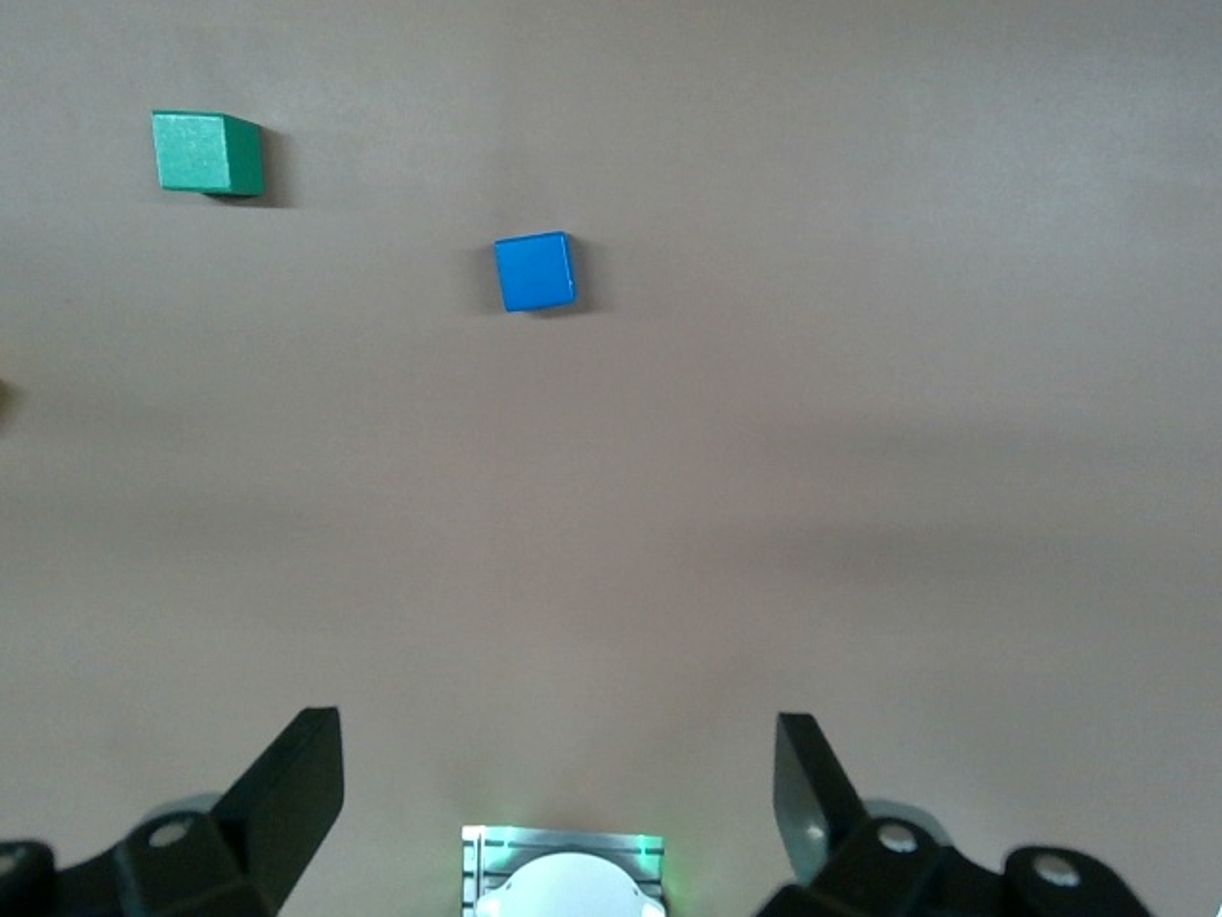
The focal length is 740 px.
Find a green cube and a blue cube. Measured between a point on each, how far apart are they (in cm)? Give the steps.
Green cube: at (207, 153), depth ≈ 49.0 cm
Blue cube: at (537, 272), depth ≈ 51.3 cm
Offset across the image ≈ 23.1 cm
Depth offset = 51.3 - 49.0 = 2.3 cm
Straight-line distance = √(offset across the image² + depth offset²) = √(23.1² + 2.3²) = 23.2 cm
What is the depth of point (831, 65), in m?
0.522
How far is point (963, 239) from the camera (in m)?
0.555
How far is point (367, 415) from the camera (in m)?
0.591
